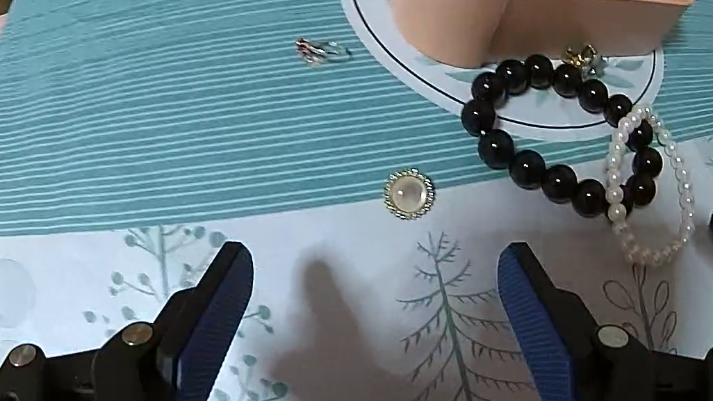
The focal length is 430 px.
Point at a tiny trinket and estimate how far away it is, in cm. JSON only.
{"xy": [408, 191], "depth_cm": 16.7}
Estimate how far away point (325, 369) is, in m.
0.134
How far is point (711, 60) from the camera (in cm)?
22.1
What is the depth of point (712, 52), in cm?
22.5
